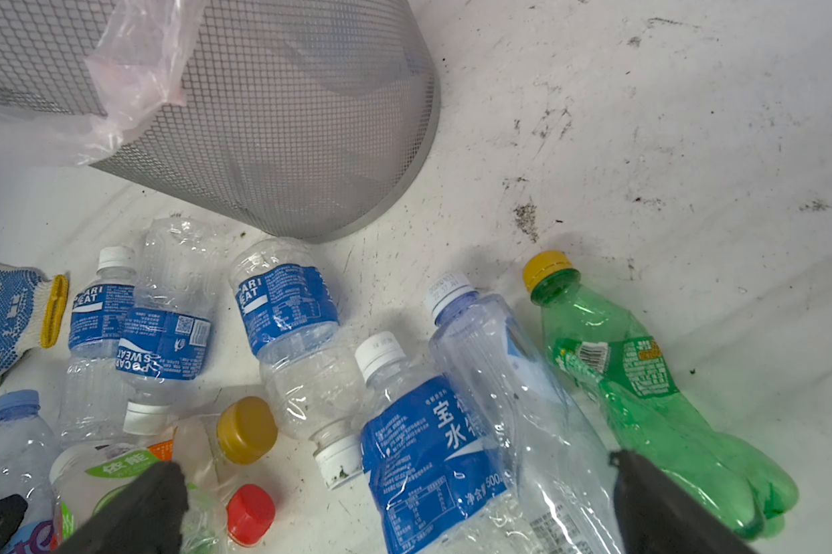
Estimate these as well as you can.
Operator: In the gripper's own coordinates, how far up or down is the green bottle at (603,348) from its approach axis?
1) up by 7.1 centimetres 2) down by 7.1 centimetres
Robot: 2) down by 7.1 centimetres
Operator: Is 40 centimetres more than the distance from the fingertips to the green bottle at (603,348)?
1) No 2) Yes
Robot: 2) Yes
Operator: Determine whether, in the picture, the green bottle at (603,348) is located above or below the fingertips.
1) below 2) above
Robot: 2) above
